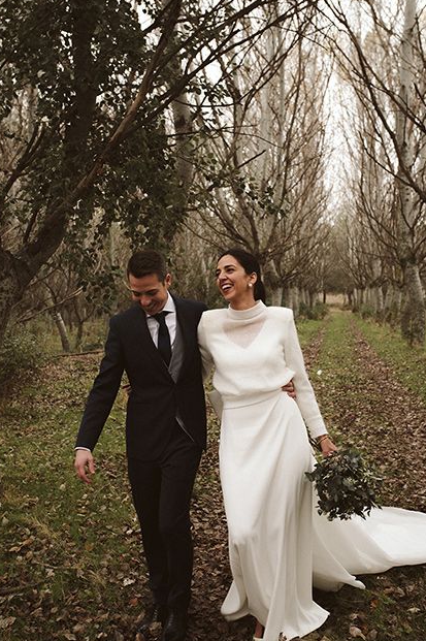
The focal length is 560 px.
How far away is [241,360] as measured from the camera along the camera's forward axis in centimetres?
367

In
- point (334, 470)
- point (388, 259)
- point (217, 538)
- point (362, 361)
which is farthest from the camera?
point (388, 259)

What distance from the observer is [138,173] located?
536cm

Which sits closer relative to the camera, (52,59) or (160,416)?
(160,416)

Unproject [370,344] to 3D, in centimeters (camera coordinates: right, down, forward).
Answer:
(592, 89, 2100)

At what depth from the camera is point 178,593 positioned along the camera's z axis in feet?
11.8

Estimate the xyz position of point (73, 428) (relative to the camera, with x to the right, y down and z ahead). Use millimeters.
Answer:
(-2213, 1723, 8877)

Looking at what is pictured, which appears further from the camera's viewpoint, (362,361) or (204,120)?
(362,361)

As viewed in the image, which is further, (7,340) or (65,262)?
(7,340)

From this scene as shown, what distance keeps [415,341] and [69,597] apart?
48.4 ft

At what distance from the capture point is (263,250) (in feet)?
46.1

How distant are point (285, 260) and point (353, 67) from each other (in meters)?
18.3

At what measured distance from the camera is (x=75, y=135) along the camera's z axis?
5.20 meters

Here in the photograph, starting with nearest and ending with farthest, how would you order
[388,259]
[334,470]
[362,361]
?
[334,470], [362,361], [388,259]

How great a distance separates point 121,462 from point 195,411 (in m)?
3.88

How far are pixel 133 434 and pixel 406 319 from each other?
18.6 meters

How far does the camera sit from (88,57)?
16.1 ft

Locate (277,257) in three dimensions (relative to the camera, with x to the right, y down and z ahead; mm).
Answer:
(2237, -2162, 19293)

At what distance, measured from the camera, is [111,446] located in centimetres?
790

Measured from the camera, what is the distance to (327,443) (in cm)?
384

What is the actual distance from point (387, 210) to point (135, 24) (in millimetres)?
22427

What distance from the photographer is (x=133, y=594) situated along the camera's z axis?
14.2 feet

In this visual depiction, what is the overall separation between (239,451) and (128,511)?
2582 mm
